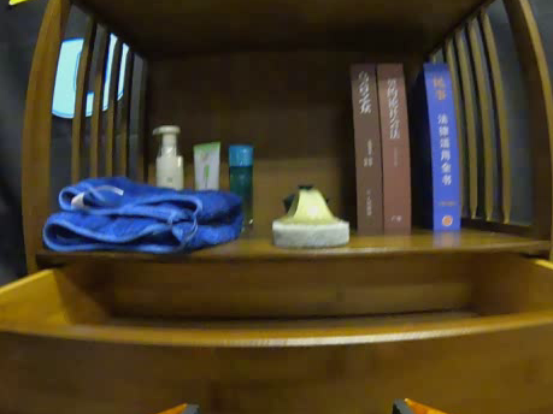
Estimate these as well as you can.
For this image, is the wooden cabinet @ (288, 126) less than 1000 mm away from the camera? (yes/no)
Yes.
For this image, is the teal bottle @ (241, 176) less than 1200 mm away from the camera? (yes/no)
Yes.
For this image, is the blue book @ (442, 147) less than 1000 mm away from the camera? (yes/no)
Yes.
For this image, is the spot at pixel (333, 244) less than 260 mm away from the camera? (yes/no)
No.
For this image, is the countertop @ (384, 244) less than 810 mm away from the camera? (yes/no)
Yes.
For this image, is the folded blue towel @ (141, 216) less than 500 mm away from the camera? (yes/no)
Yes.
